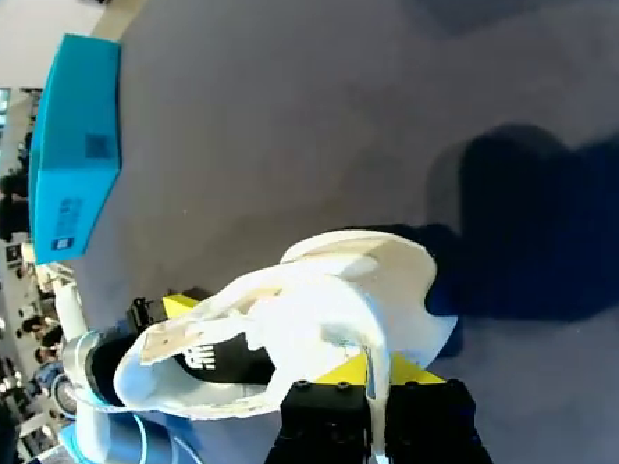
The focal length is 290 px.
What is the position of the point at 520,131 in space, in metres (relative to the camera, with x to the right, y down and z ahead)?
(0.118, -0.062, 0.130)

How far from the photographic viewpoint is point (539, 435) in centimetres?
12.9

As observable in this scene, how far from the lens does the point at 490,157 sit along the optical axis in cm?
14.1

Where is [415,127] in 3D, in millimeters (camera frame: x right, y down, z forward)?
(62, -65, 163)

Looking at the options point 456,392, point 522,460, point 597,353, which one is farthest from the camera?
point 522,460

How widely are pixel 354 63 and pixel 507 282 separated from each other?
17.7 centimetres

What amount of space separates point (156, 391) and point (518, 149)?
34.3cm

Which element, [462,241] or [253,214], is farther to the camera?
[253,214]

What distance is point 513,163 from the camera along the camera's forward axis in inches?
5.29

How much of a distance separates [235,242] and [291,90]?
0.131 meters

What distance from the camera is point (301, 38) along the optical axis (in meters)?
0.198

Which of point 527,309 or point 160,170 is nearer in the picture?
point 527,309

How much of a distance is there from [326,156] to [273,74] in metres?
0.089

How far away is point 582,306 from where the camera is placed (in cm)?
11.6

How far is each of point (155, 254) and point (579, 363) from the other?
0.429m

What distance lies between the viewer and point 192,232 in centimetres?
28.0

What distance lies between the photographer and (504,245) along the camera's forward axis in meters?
0.142

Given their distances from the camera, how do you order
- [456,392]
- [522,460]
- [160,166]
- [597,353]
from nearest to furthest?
[456,392], [597,353], [522,460], [160,166]

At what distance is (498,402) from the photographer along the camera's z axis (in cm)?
14.7

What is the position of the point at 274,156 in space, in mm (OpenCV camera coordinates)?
(-28, -57, 218)

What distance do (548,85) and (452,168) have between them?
8.6 cm

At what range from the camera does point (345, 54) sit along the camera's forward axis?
181 millimetres

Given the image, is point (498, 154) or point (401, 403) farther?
point (498, 154)
